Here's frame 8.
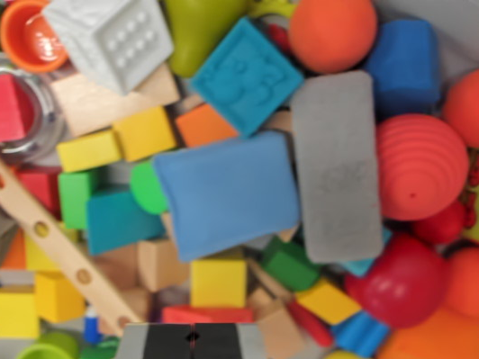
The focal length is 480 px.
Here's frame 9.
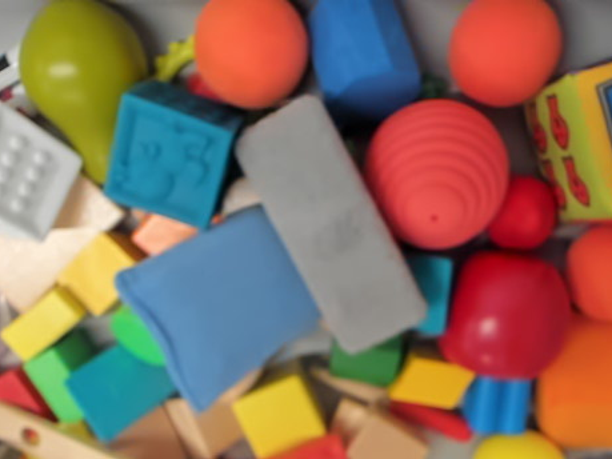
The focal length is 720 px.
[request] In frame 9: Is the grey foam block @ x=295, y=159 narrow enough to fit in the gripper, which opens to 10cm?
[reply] yes
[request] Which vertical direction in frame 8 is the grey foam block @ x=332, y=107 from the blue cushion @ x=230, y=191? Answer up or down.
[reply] up
